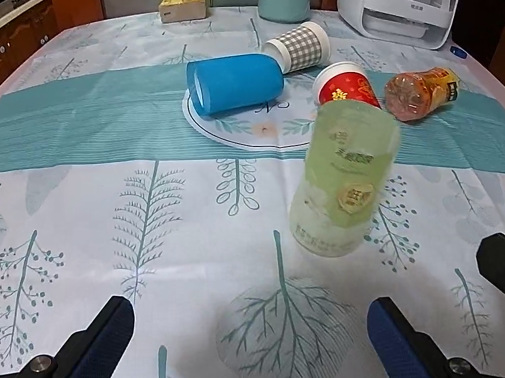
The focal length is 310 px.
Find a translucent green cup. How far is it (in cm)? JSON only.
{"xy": [341, 177], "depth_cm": 17.3}
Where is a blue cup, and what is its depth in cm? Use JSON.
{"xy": [233, 85], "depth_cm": 31.0}
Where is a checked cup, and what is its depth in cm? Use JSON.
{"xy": [299, 44], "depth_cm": 37.2}
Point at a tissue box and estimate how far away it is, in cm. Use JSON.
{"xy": [183, 5], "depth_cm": 54.3}
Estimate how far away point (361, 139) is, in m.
0.163
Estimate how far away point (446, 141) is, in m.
0.337
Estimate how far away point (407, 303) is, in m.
0.211
